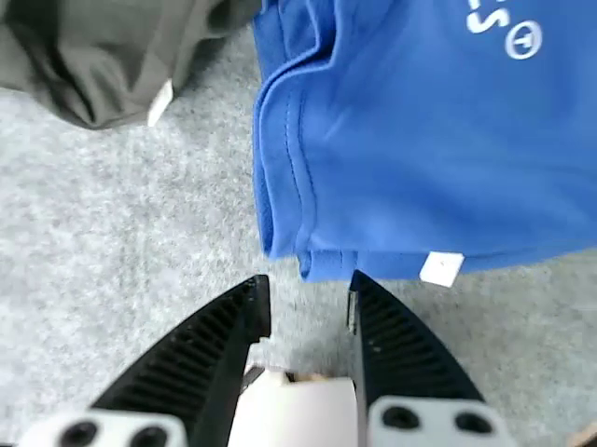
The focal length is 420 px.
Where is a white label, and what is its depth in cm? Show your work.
Position in the image: (441, 268)
Endpoints: (424, 263), (459, 271)
Size in pixels = √((459 − 424)² + (271 − 263)²) = 36 px
True size ≈ 1.8 cm
Distance from the camera = focal length × true size / size in pixels = 420 × 1.8 / 36 = 21.0 cm
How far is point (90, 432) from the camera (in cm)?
7.2
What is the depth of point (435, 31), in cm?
16.3
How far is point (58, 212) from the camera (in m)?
0.209
